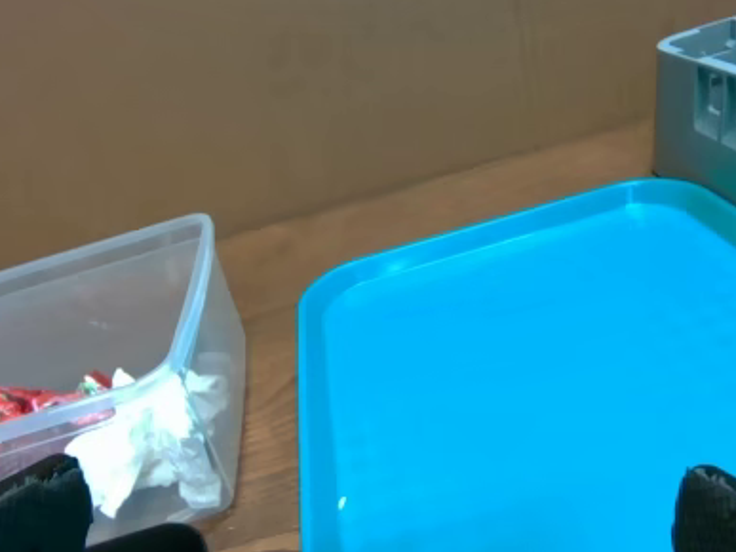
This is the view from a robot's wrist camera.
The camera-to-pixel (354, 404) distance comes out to 36 centimeters.
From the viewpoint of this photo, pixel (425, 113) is 59 centimeters away.
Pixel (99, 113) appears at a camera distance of 57 centimeters.
